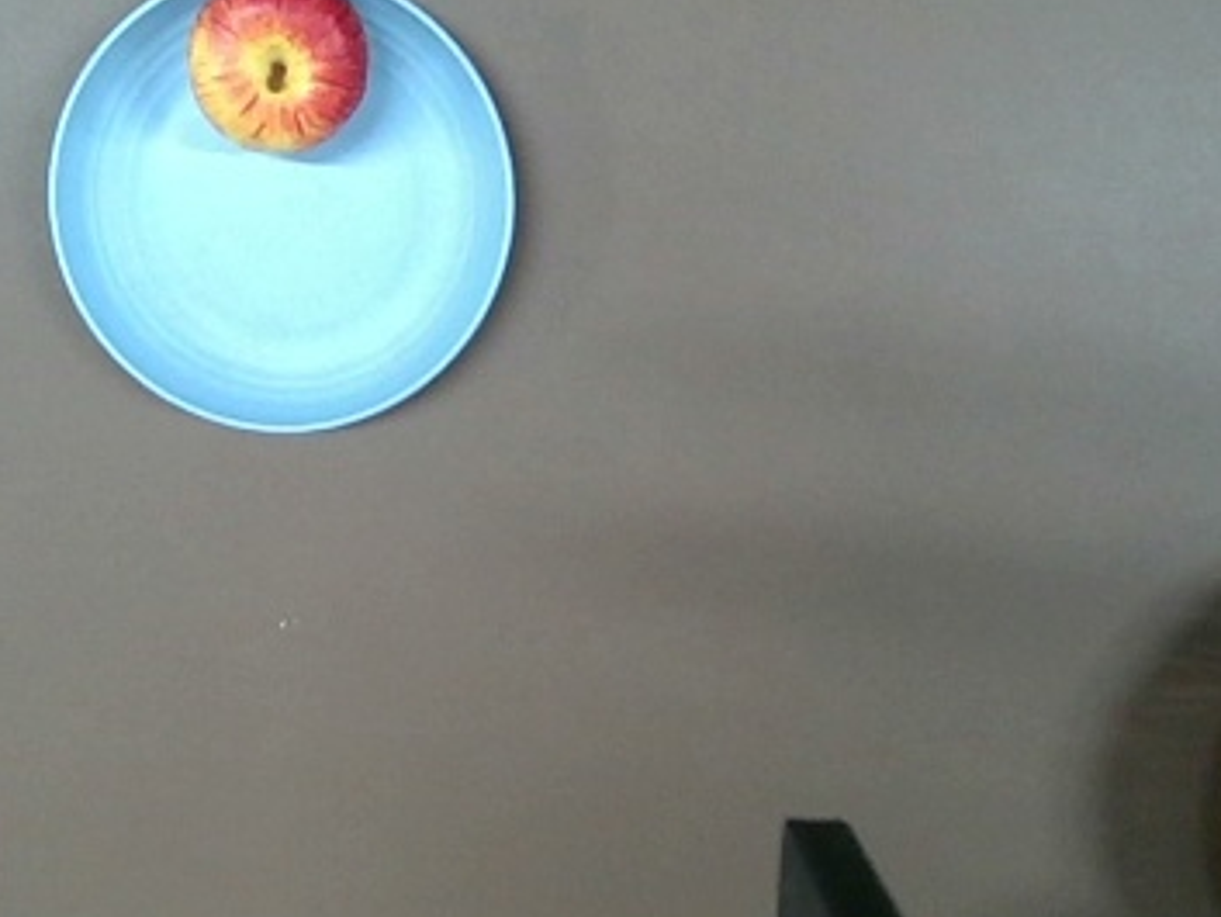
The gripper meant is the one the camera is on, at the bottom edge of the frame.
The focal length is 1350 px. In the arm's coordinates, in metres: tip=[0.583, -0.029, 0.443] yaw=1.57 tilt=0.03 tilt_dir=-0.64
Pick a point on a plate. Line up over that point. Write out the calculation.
Plate: pixel (271, 288)
Spot straight below the gripper: (465, 418)
Gap right in the picture ~ -0.084 m
Gap up in the picture ~ 0.060 m
Picture right, in the arm's axes = (cos(yaw), sin(yaw)) = (cos(1.57), sin(1.57)) = (0.001, 1.000)
Picture up, in the arm's axes = (-sin(yaw), cos(yaw)) = (-1.000, 0.001)
Move = gap right * picture right + gap up * picture up = -0.084 * (0.001, 1.000) + 0.060 * (-1.000, 0.001) = (-0.060, -0.084) m
New position = tip + move = (0.583, -0.029) + (-0.060, -0.084) = (0.523, -0.113) m
Length of the move = sqrt((-0.060)**2 + (-0.084)**2) = 0.103 m
Lined up already (within 0.02 m)? 0.103 >= 0.02, so no
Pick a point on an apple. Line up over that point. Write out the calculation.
Apple: pixel (278, 43)
Spot straight below the gripper: (465, 418)
Gap right in the picture ~ -0.069 m
Gap up in the picture ~ 0.158 m
Picture right, in the arm's axes = (cos(yaw), sin(yaw)) = (cos(1.57), sin(1.57)) = (0.001, 1.000)
Picture up, in the arm's axes = (-sin(yaw), cos(yaw)) = (-1.000, 0.001)
Move = gap right * picture right + gap up * picture up = -0.069 * (0.001, 1.000) + 0.158 * (-1.000, 0.001) = (-0.158, -0.069) m
New position = tip + move = (0.583, -0.029) + (-0.158, -0.069) = (0.425, -0.098) m
Length of the move = sqrt((-0.158)**2 + (-0.069)**2) = 0.172 m
Lined up already (within 0.02 m)? 0.172 >= 0.02, so no
